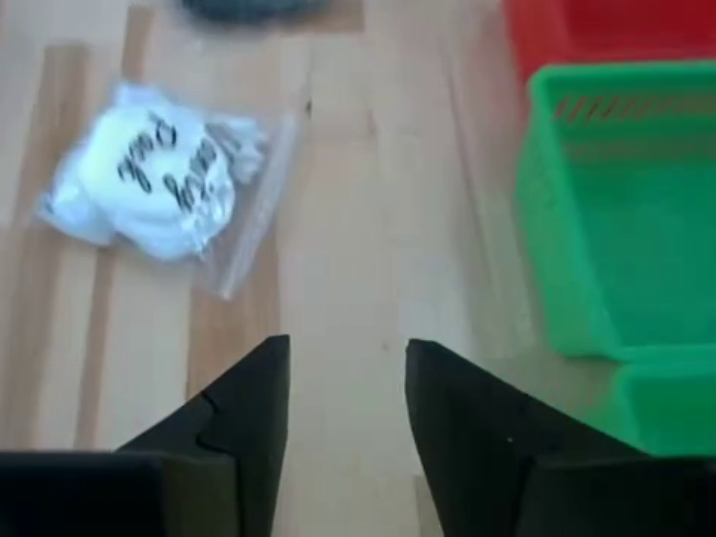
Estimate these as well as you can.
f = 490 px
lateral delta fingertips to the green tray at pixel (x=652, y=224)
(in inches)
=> Right: 6.0 inches
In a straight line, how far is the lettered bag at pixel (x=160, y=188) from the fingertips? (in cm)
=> About 12.9 centimetres
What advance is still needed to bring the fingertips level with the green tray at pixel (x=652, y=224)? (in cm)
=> About 12.0 centimetres
